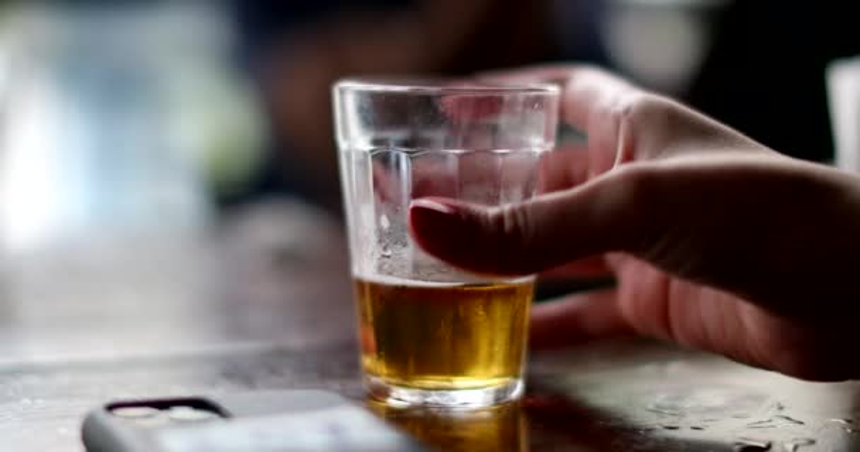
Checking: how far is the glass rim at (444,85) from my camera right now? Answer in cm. 55.0
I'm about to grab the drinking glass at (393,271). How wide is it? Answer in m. 0.054
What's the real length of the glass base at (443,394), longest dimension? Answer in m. 0.044
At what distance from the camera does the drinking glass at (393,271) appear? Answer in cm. 50.3
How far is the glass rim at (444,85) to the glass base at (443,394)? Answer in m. 0.101
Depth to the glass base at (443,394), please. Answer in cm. 50.7
